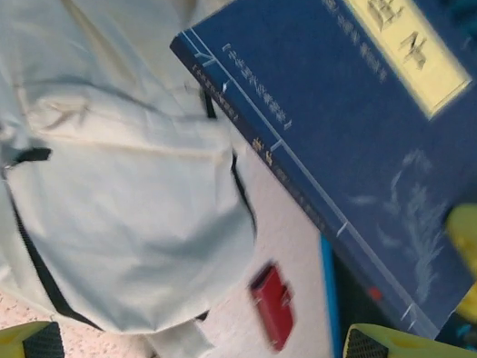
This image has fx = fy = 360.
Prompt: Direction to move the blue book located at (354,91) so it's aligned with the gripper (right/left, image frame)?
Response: Left

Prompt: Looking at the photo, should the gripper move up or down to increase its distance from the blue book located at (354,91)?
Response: Down

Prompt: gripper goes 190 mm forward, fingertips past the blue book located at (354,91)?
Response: Yes

